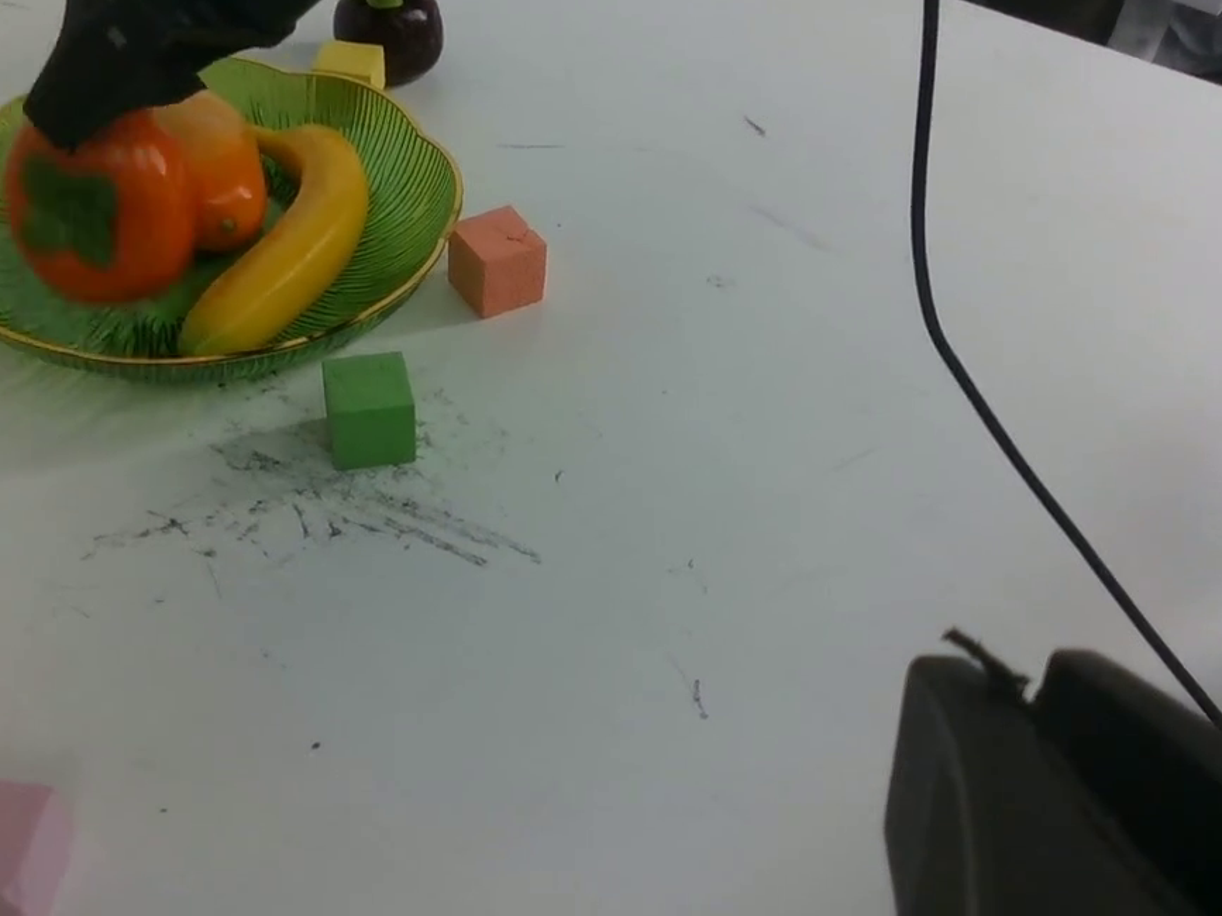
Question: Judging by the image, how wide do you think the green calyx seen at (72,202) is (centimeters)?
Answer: 4.0cm

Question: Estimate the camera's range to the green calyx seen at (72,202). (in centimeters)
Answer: 55.2cm

